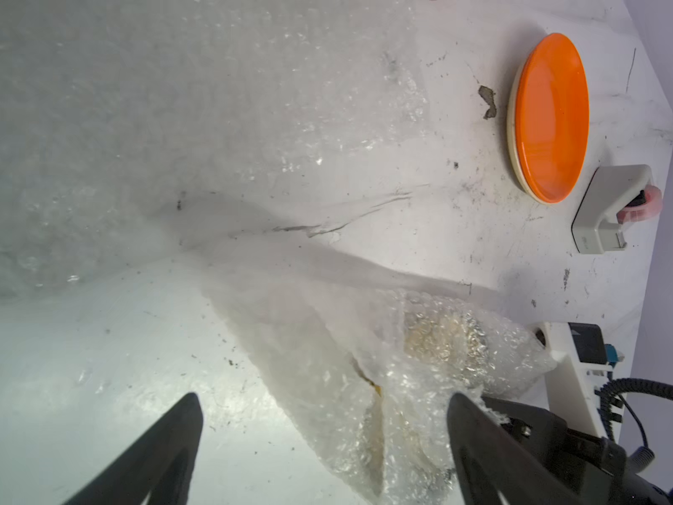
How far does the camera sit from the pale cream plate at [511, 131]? 0.266 m.
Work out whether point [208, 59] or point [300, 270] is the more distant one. Point [300, 270].
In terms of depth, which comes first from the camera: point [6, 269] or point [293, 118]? Point [6, 269].
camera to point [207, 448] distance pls 0.161 m.
